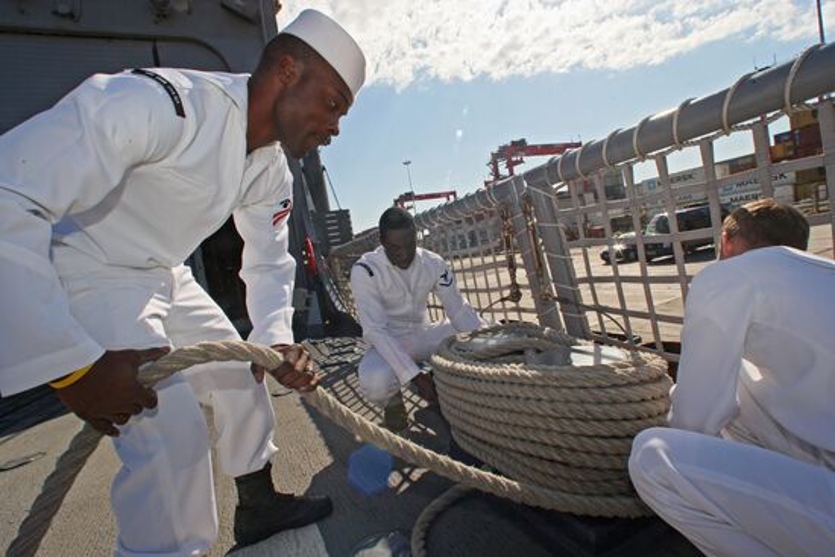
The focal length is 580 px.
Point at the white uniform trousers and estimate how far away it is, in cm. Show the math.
Position in the image: (383, 371)
Endpoints: (360, 392), (447, 320)
Span in the image = √((447 − 360)² + (392 − 320)²) = 113 px
Actual span ≈ 53.7 cm
Distance from the camera = focal length × actual span ÷ span in the image = 580 × 53.7 ÷ 113 = 275.6 cm
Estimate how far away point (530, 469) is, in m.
1.653
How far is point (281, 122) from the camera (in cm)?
174.9
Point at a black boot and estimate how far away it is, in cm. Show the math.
Position in the image: (272, 509)
Endpoints: (236, 509), (333, 509)
Span in the image = 333 − 236 = 97 px
Actual span ≈ 32.5 cm
Distance from the camera = focal length × actual span ÷ span in the image = 580 × 32.5 ÷ 97 = 194.3 cm
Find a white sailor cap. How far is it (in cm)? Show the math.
Position in the image: (331, 46)
Endpoints: (299, 14), (365, 79)
Span in the image = √((365 − 299)² + (79 − 14)²) = 93 px
Actual span ≈ 28.2 cm
Distance from the camera = focal length × actual span ÷ span in the image = 580 × 28.2 ÷ 93 = 175.9 cm
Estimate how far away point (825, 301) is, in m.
1.261
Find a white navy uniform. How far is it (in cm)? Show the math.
Position in the image: (403, 317)
Endpoints: (377, 402), (424, 249)
Span in the image = √((424 − 377)² + (402 − 249)²) = 160 px
Actual span ≈ 86.5 cm
Distance from the camera = focal length × actual span ÷ span in the image = 580 × 86.5 ÷ 160 = 313.6 cm
